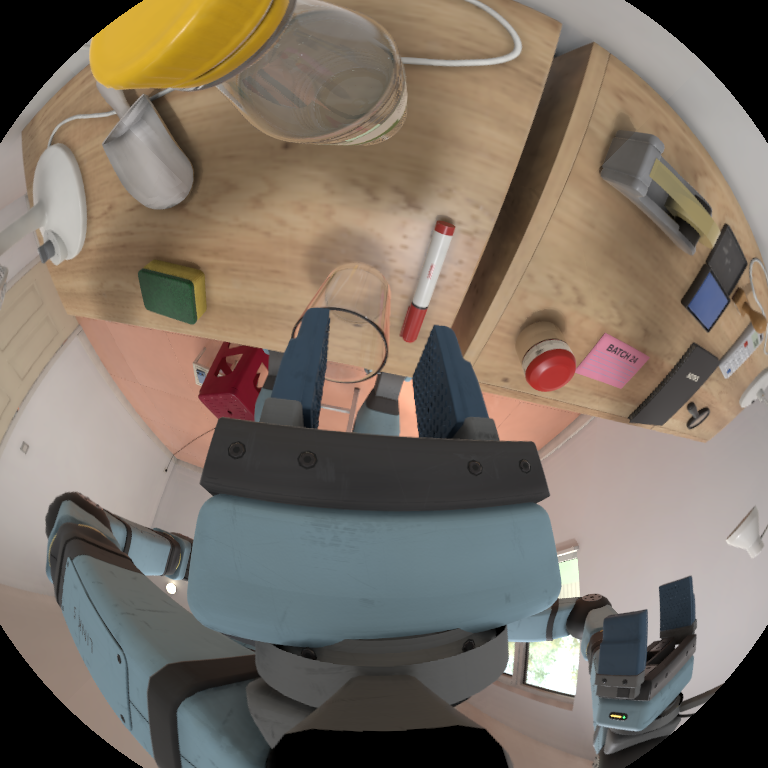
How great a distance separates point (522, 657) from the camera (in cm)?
125.1

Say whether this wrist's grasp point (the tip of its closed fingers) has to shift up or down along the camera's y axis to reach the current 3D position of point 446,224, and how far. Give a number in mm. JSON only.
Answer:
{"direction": "up", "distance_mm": 118}

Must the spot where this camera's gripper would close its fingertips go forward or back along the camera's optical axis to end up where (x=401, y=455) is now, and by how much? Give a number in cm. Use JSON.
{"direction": "back", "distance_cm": 6.3}

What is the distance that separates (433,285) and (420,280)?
0.013 meters

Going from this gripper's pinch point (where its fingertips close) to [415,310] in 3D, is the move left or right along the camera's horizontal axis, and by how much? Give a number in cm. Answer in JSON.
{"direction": "right", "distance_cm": 3.5}

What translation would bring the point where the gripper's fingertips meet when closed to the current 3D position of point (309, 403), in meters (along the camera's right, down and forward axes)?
(-0.018, 0.024, -0.051)

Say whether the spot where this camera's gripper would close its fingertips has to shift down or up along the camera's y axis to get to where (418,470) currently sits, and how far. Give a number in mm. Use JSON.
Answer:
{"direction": "down", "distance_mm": 39}

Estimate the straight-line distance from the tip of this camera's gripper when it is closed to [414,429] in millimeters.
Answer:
1854

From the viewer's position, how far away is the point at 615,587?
849 millimetres

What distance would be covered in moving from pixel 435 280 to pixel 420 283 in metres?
0.015

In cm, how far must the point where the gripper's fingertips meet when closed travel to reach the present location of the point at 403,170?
16.6

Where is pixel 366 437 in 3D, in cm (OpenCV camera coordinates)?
(-0.4, 1.4, 6.8)

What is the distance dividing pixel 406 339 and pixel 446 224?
13.1cm

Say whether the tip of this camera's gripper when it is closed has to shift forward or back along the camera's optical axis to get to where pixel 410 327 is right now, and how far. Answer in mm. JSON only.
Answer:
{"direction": "forward", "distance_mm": 151}

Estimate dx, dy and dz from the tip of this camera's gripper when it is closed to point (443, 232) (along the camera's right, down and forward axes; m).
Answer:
(0.054, -0.109, 0.072)

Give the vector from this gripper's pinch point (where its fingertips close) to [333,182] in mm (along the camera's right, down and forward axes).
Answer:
(-39, -155, 58)

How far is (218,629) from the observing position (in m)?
0.032

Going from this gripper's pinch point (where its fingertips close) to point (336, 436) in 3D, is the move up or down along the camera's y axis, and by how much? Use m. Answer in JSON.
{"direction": "down", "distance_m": 0.031}

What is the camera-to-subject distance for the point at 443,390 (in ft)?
0.327

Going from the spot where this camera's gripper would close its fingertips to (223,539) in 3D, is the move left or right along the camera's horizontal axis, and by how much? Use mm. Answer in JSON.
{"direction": "left", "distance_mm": 29}
